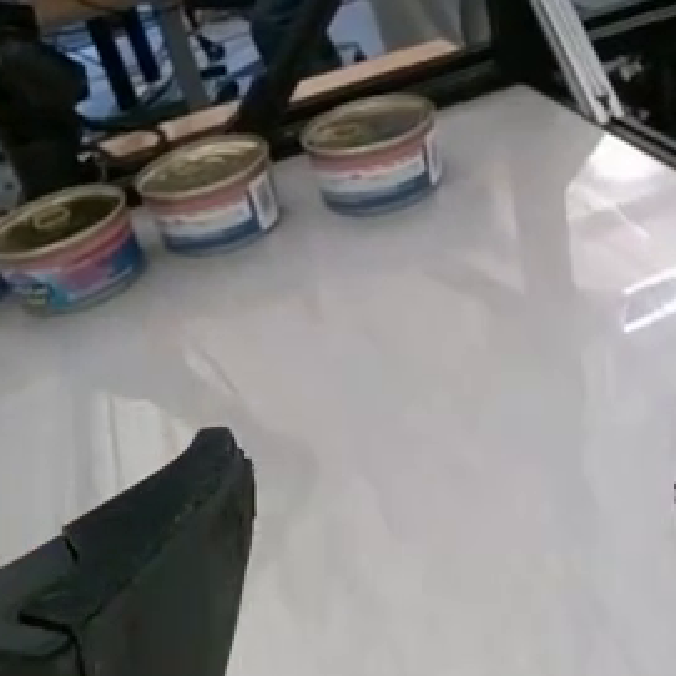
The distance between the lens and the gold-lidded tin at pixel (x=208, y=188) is 48 cm.
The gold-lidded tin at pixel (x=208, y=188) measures 8 cm across.
